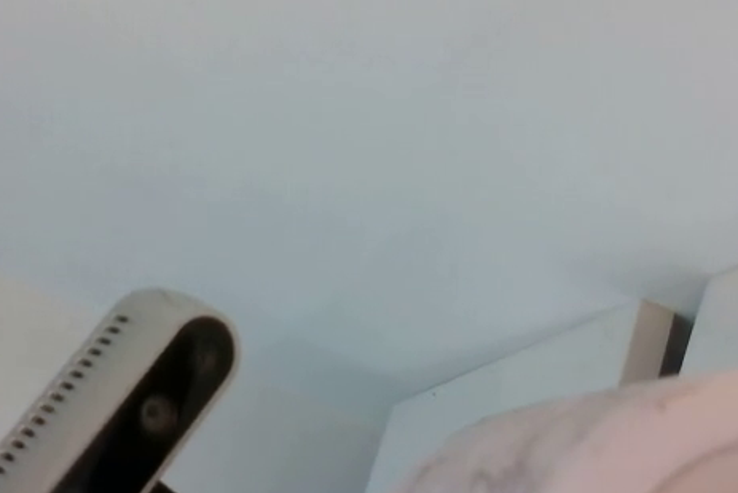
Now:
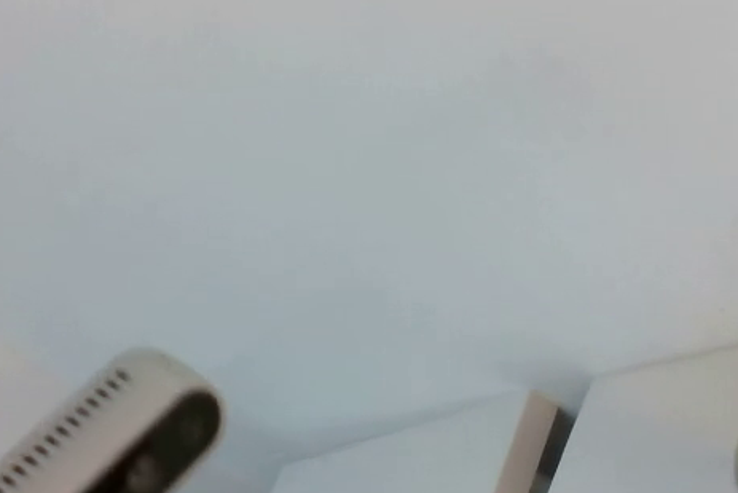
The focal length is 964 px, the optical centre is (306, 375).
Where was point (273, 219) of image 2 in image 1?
[340, 154]
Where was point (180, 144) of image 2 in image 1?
[233, 90]
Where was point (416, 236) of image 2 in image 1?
[493, 150]
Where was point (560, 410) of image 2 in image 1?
[677, 316]
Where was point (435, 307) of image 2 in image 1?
[525, 223]
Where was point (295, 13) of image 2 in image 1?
out of view
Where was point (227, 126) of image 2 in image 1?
[276, 63]
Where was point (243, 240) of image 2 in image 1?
[313, 181]
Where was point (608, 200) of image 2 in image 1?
[700, 77]
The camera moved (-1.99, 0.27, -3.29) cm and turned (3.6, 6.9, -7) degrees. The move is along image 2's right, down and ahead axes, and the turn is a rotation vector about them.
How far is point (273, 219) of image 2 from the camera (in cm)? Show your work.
Same point in image 1: (340, 154)
Lens distortion: small
Without the rotation = (340, 154) rotated by (-3.6, -6.9, 7) degrees = (247, 215)
Disparity in x = 247 − 273 = -26 px
Pixels from centre = 247 − 306 = -59 px
Depth = (focal length × move right − pixels from centre × move ahead) ÷ disparity = (964 × (-1.99) − (-59) × (-3.29)) ÷ (-26) = (-1918.36 − 194.11) ÷ (-26) = -2112.47 ÷ (-26) = 81.2 cm
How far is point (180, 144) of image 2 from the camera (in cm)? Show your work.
Same point in image 1: (233, 90)
Lens distortion: small
Without the rotation = (233, 90) rotated by (-3.6, -6.9, 7) degrees = (149, 137)
Disparity in x = 149 − 180 = -31 px
Pixels from centre = 149 − 306 = -157 px
Depth = (focal length × move right − pixels from centre × move ahead) ÷ disparity = (964 × (-1.99) − (-157) × (-3.29)) ÷ (-31) = (-1918.36 − 516.53) ÷ (-31) = -2434.89 ÷ (-31) = 78.5 cm
